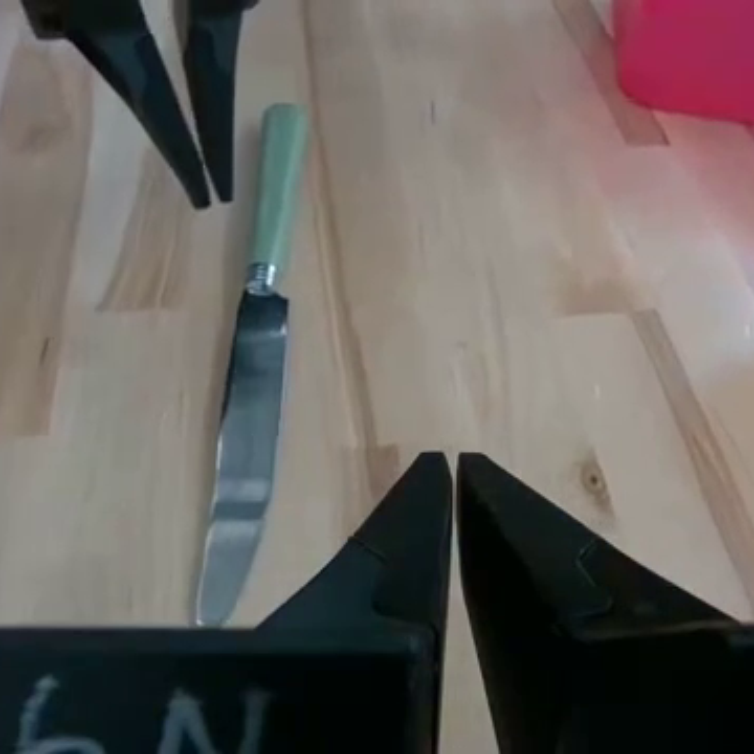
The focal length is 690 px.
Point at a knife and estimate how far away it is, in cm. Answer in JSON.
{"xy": [258, 363], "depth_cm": 23.5}
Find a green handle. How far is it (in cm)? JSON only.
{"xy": [285, 118], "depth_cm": 30.6}
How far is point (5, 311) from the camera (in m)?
0.240
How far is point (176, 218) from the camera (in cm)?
27.2
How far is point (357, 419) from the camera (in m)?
0.227
